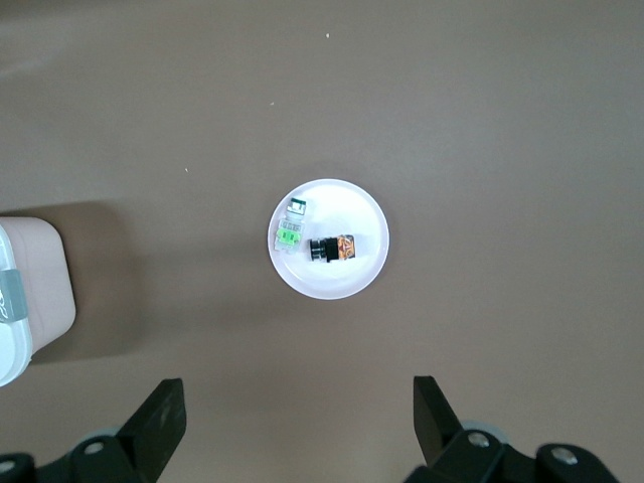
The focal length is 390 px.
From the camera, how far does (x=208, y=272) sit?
62.3 centimetres

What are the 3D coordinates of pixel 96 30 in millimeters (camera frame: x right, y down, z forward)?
(-345, -322, 583)

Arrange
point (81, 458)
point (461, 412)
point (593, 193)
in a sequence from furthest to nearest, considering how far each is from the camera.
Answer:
point (461, 412)
point (593, 193)
point (81, 458)

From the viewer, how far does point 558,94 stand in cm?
57.3

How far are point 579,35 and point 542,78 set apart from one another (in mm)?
77

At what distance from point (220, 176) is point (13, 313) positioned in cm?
32.1

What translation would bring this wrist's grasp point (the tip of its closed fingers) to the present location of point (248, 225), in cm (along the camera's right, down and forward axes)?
(-10.9, -8.7, 44.9)

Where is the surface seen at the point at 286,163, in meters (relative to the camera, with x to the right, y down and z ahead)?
(-0.059, -0.122, 0.599)

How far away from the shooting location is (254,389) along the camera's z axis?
64.5 cm

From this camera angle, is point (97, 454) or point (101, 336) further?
point (101, 336)

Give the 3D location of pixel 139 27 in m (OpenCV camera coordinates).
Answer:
(-0.279, -0.325, 0.581)

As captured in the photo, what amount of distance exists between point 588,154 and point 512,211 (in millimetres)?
139

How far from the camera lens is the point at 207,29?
1.896 feet

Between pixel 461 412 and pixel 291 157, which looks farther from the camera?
pixel 461 412

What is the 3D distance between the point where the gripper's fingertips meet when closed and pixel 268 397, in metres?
0.528

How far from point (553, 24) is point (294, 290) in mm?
552

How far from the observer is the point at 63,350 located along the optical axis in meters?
0.647

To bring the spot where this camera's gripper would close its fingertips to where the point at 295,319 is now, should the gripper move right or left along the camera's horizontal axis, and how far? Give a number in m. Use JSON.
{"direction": "left", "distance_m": 0.036}

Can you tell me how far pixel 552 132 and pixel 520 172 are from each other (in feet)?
0.245

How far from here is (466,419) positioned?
25.17 inches

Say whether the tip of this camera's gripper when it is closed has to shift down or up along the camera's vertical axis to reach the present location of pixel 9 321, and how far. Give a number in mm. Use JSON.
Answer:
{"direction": "down", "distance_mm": 38}

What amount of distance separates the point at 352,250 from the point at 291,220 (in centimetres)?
10.2

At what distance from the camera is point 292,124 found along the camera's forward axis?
591mm

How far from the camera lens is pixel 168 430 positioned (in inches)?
5.29

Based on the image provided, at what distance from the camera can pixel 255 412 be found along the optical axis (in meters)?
0.650

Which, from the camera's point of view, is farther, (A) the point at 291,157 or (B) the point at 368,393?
(B) the point at 368,393

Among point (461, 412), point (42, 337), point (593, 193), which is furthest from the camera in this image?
point (461, 412)
